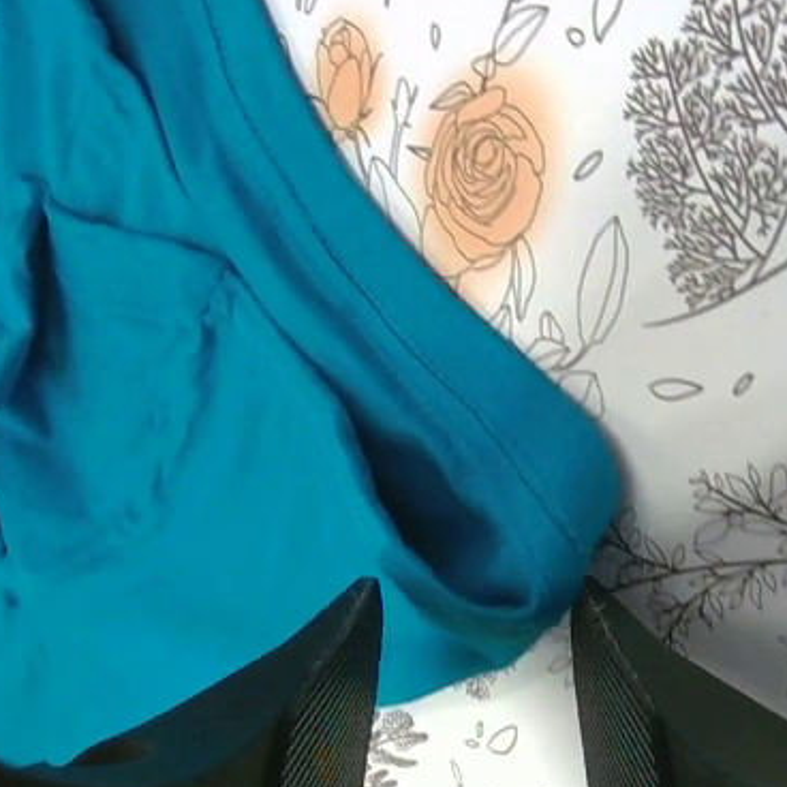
Prompt: How far is the teal cloth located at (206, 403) from the end effector fingertips (meters)? Format: JSON
Response: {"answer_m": 0.096}

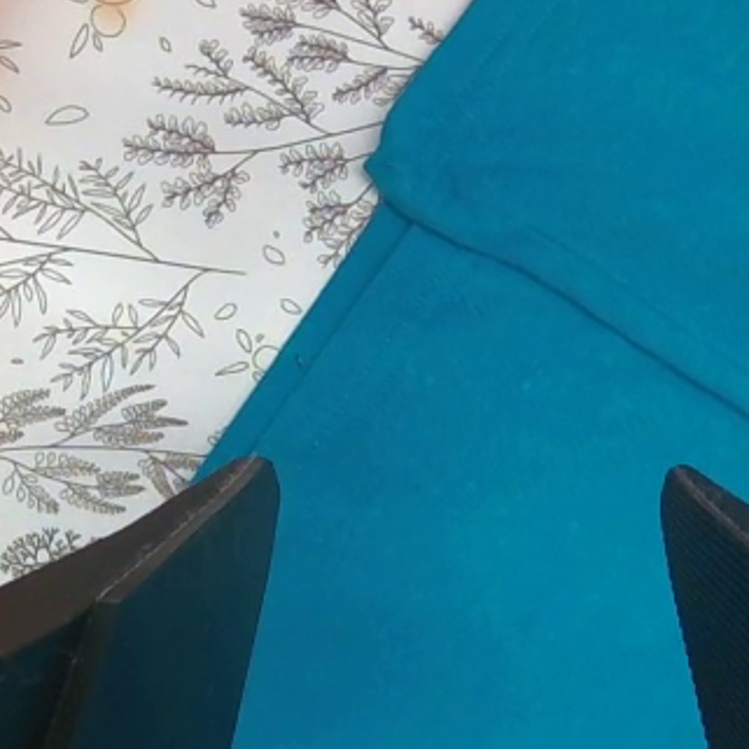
Prompt: How far is the teal cloth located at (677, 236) from the end effector fingertips (meters)? Format: JSON
Response: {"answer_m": 0.139}

